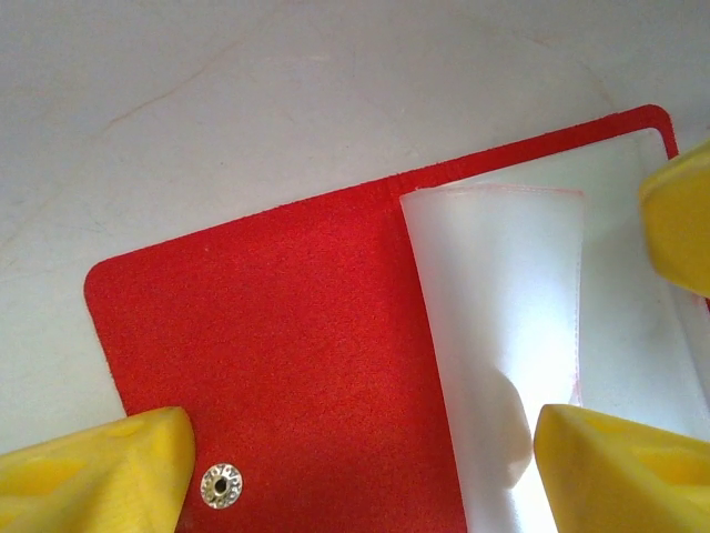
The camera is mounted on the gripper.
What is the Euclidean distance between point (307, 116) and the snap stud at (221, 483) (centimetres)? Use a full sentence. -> The actual distance between point (307, 116) and the snap stud at (221, 483) is close to 9 centimetres.
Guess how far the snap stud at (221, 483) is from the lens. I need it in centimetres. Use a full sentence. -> In camera coordinates, the snap stud at (221, 483) has a depth of 10 centimetres.
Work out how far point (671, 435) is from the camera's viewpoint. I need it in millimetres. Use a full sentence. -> Relative to the camera, point (671, 435) sits at a depth of 74 millimetres.
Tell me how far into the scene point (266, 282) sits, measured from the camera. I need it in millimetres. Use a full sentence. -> The distance between the lens and point (266, 282) is 100 millimetres.
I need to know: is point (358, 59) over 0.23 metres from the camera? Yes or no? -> no
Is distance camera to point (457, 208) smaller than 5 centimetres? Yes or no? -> no
